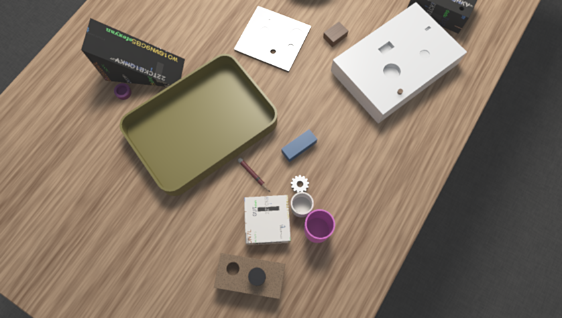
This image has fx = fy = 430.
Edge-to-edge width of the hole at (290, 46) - 1.3 cm
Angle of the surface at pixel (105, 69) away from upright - 0 degrees
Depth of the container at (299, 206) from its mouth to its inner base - 2.5 cm
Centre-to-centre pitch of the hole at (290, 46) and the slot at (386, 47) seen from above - 18.6 cm
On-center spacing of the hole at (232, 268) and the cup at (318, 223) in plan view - 16.0 cm
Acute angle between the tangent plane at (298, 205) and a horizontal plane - 0 degrees
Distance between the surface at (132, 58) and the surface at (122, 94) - 8.0 cm
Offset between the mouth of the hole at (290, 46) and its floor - 0.6 cm
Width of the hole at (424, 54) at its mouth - 2.0 cm
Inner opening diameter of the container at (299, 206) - 3.5 cm
